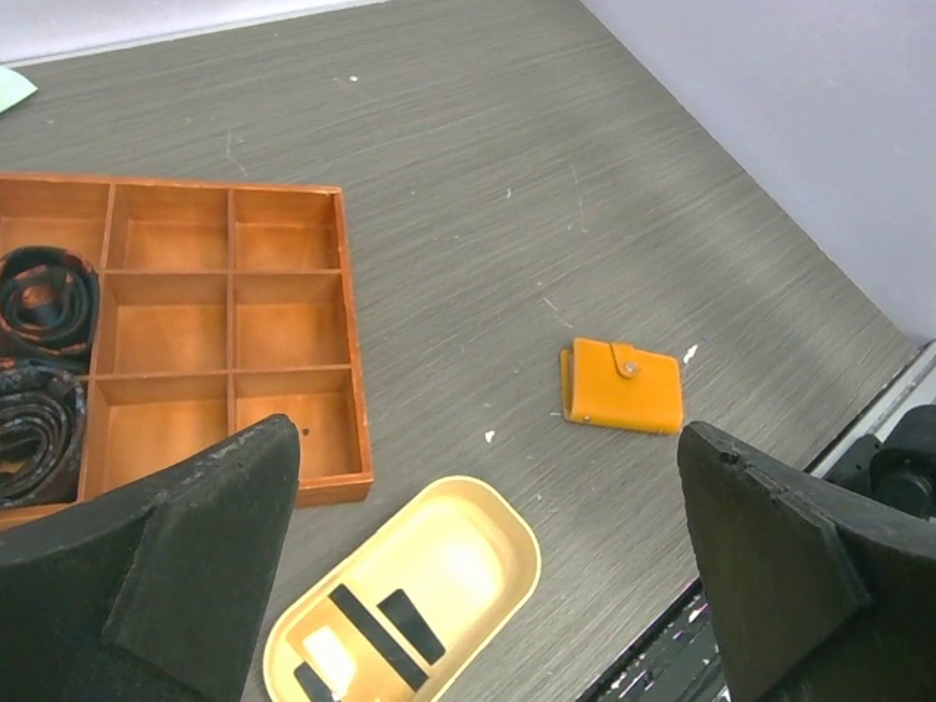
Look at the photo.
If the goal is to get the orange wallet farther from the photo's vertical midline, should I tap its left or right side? left
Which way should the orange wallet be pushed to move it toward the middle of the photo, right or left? left
